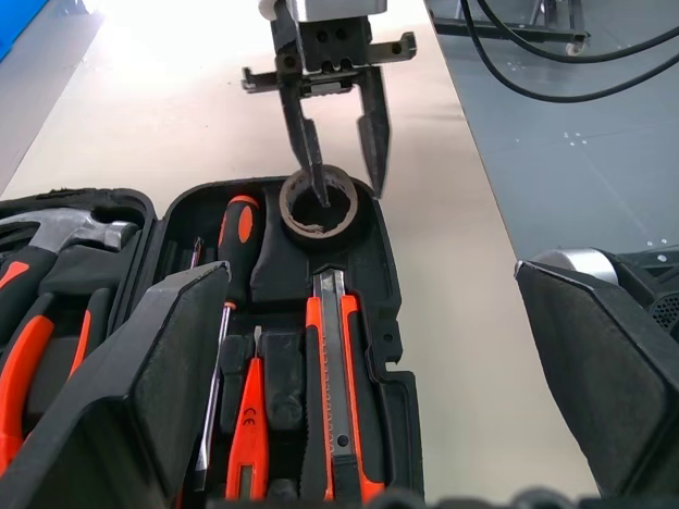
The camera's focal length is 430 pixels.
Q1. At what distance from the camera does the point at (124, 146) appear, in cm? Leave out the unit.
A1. 37.4

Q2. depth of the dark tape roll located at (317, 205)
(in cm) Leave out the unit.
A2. 28.6

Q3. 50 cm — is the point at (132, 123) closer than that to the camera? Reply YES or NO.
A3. YES

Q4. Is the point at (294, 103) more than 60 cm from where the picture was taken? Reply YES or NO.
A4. NO

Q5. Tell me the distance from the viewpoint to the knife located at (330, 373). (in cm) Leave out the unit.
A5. 21.1

